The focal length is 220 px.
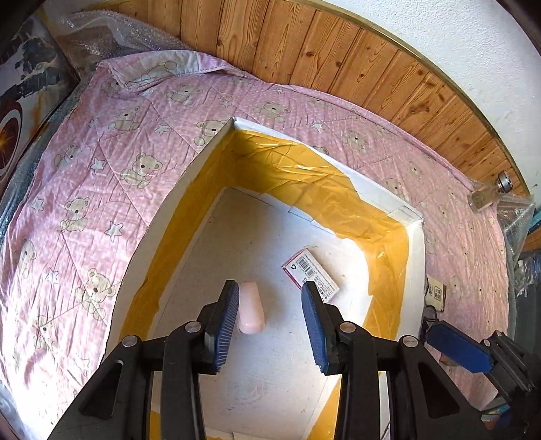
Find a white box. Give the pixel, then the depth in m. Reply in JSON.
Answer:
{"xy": [375, 193], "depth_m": 0.198}

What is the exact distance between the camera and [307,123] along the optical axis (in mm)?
385

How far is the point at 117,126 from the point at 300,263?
0.373 metres

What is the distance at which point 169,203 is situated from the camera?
0.145 m

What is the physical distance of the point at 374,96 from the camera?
16.08 inches

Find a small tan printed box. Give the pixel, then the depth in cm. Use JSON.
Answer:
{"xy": [436, 293], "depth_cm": 27.3}

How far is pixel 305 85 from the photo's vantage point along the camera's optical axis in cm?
43.0

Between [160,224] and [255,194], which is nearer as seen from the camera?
[160,224]

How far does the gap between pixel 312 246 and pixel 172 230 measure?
0.591ft

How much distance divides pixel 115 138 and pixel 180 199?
25.1cm

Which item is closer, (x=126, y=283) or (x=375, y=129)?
(x=126, y=283)

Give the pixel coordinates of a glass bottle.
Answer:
(488, 193)

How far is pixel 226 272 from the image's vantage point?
0.794ft

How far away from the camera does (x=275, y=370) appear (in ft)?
0.676

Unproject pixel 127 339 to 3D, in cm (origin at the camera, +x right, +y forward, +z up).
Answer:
(-5.8, 6.3, -4.8)

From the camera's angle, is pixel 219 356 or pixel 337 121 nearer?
pixel 219 356

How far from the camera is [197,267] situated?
0.774 feet

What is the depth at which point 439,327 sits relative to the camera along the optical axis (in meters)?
0.090

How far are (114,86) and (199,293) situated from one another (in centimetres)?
44.7

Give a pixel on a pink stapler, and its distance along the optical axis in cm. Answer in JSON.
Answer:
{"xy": [250, 307], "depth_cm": 19.9}

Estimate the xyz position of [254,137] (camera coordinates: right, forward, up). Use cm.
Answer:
(-1.5, 19.4, 7.8)
